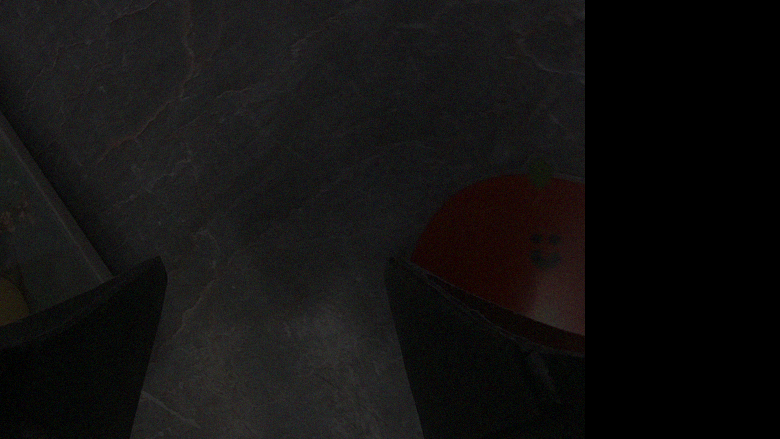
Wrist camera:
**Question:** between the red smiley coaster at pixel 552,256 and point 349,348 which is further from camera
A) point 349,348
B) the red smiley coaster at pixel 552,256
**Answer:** A

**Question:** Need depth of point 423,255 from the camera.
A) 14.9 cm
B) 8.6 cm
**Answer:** A

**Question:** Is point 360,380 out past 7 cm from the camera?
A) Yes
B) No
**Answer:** A

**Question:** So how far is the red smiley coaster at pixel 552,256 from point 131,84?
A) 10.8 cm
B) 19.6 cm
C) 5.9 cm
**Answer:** B

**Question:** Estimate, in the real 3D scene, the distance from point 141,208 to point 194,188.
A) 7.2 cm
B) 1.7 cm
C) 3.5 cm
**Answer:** C

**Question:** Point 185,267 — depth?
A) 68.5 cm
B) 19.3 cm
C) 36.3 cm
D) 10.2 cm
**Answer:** B

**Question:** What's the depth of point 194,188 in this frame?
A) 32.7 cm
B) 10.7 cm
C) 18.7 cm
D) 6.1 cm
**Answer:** C

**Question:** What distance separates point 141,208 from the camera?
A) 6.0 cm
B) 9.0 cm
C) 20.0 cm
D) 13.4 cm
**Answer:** C

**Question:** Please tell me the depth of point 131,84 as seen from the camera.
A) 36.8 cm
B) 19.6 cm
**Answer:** B

